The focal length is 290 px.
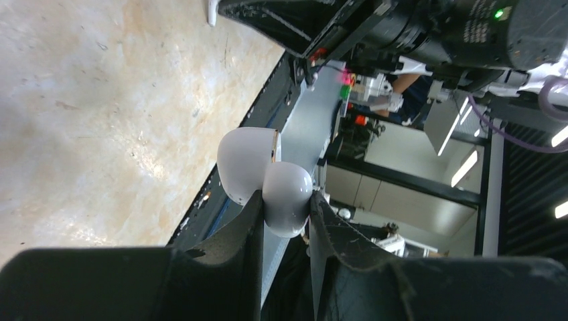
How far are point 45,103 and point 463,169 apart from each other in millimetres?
5113

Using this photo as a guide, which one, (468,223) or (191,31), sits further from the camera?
(468,223)

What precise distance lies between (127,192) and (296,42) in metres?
0.18

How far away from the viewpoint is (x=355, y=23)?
0.697 ft

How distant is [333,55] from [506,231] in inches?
181.79

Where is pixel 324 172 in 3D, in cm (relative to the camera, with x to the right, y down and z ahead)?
(11.9, 3.9, 96.3)

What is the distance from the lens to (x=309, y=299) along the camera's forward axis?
3.123 feet

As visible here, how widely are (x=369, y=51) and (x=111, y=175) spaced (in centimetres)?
39.0

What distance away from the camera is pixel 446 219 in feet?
13.93

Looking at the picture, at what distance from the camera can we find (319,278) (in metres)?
0.10

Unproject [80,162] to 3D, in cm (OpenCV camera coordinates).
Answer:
(-12.5, 0.1, 17.1)

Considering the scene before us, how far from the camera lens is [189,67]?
238mm

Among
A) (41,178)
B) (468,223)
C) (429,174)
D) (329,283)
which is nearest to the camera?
(329,283)

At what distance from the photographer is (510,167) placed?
13.199ft

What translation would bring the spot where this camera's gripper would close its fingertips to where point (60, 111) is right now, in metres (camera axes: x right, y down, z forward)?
(-0.121, -0.046, 0.003)

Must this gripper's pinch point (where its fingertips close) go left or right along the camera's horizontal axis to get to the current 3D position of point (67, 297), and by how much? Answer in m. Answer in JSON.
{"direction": "left", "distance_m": 0.024}

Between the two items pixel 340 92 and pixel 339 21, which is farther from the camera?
pixel 340 92

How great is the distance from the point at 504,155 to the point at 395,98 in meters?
4.19

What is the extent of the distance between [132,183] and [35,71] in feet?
0.33

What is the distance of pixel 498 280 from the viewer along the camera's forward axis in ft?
0.11

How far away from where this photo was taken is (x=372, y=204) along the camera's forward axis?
4553 millimetres

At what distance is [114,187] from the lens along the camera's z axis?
0.660 ft

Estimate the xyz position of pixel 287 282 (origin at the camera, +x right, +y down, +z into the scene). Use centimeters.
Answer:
(-0.6, 42.6, 100.7)

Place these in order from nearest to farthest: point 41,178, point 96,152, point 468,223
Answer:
point 41,178 < point 96,152 < point 468,223

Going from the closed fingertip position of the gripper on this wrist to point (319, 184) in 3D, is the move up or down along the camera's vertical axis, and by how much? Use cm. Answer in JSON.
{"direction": "down", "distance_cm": 6.2}

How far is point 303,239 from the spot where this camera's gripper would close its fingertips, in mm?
969

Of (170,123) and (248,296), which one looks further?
(170,123)
